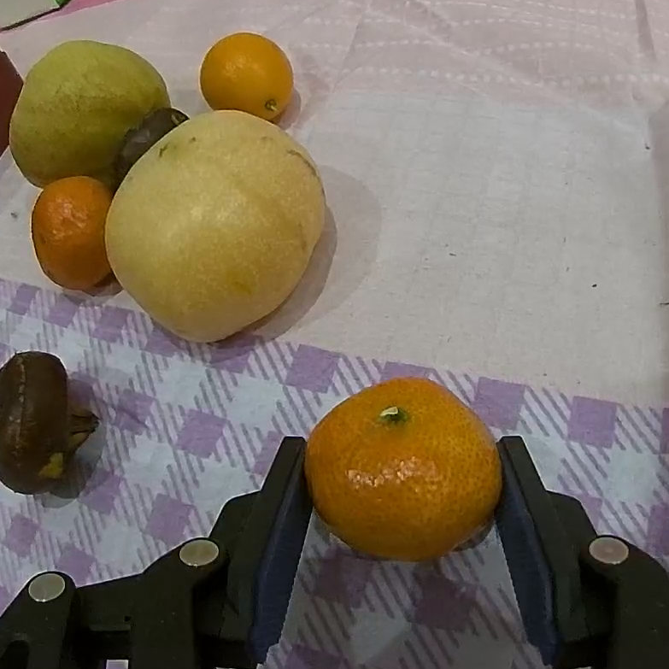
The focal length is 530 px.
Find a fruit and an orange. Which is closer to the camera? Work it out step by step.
Fruit: at (215, 221), depth ≈ 11.9 cm
Orange: at (401, 464), depth ≈ 9.5 cm
Compare the depths: 9.5 < 11.9
Closer: orange
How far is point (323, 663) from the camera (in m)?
0.105
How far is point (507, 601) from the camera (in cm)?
10.8
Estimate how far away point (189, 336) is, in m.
0.135
